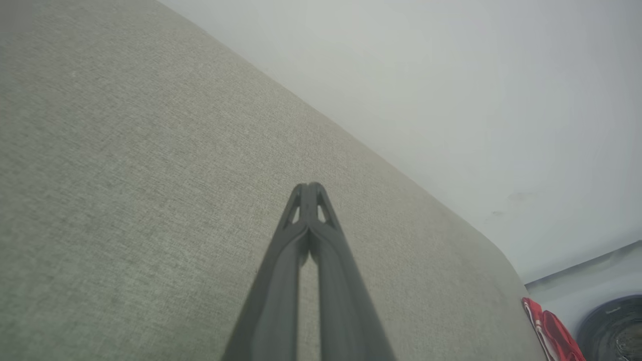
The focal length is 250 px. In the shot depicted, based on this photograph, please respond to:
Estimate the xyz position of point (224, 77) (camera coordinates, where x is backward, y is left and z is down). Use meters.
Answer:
(-0.314, 0.123, -0.123)

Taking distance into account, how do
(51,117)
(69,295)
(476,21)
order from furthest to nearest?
(476,21) > (51,117) > (69,295)

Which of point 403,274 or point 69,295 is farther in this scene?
point 403,274

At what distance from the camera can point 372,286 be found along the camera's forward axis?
23.9cm

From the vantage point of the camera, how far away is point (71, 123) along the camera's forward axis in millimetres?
166

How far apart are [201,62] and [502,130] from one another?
2.327 ft

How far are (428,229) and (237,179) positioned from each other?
0.302 m

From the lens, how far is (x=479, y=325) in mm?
311

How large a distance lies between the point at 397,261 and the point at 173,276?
0.229m

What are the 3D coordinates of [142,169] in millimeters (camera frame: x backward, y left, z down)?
(-176, 130, -3)

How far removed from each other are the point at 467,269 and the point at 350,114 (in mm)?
433

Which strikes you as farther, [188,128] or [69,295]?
[188,128]

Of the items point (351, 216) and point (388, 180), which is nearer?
point (351, 216)

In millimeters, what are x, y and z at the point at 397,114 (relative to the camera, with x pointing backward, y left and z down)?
(-632, -201, -151)

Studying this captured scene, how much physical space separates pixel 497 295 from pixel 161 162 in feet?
1.691

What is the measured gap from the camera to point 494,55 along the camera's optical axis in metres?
0.528

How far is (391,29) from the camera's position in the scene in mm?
519

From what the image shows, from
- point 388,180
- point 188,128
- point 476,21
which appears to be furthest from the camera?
point 476,21

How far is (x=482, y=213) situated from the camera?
2.667 ft

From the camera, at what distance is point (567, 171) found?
2.251 feet

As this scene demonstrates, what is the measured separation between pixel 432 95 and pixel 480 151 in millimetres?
232

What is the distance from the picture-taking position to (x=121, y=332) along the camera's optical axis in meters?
0.124

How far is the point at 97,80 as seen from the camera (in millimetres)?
198
